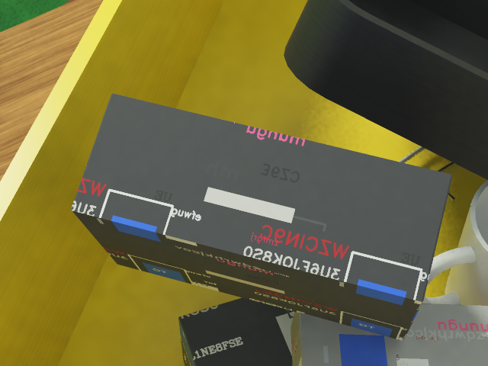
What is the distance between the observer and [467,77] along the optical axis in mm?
519

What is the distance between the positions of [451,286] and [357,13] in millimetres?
202

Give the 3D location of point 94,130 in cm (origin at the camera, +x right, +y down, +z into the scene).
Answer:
(-8.9, -3.2, 58.0)

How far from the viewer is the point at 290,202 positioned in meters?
0.443

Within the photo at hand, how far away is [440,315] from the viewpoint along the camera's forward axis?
537 millimetres

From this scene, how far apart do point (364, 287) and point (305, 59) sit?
0.167 meters

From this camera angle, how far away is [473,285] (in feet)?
1.926

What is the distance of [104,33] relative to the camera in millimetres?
558

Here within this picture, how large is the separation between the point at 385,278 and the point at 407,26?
276 mm

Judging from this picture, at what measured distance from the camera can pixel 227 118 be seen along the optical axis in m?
0.739

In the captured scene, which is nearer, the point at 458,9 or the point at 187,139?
the point at 187,139

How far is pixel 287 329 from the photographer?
22.19 inches

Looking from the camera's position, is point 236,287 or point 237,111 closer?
point 236,287

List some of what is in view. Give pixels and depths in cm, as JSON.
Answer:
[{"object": "box", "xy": [263, 214], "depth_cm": 44.2}]

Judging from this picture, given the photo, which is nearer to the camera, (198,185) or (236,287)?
(198,185)

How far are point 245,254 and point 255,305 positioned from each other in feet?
0.468

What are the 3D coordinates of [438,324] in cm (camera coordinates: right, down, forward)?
(10.7, 7.8, 53.4)

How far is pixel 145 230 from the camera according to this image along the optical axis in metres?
0.445
